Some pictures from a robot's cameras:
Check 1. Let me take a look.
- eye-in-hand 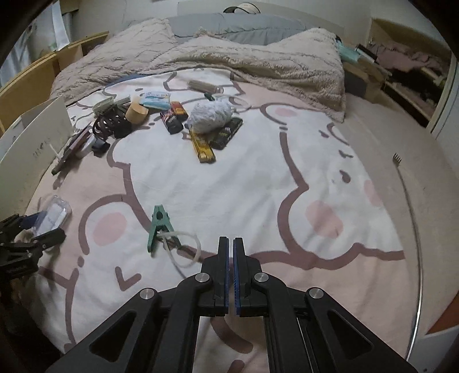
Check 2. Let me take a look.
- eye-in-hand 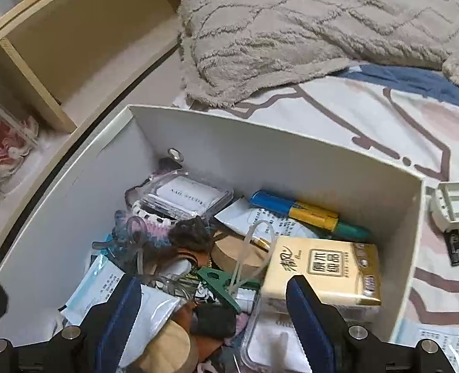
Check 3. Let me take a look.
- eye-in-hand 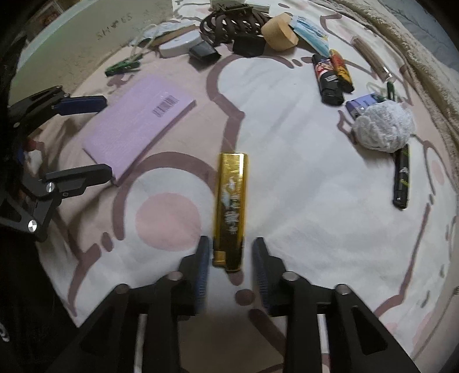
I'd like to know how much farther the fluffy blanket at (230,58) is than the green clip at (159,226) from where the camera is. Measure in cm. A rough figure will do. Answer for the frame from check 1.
22
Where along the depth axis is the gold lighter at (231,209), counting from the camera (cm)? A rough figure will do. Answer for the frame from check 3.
12
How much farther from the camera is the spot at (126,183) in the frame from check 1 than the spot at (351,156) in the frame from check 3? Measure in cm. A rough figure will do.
5
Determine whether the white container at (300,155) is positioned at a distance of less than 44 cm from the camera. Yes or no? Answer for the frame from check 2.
yes
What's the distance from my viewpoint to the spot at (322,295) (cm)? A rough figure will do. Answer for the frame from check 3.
6
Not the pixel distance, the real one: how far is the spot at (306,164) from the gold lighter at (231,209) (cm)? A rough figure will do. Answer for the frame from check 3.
8
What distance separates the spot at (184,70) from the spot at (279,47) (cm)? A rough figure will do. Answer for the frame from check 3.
13
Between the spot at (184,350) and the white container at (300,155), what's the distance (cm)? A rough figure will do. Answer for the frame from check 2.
16
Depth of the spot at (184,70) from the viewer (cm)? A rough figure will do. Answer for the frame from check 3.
18
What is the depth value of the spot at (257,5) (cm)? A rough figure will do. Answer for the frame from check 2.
37
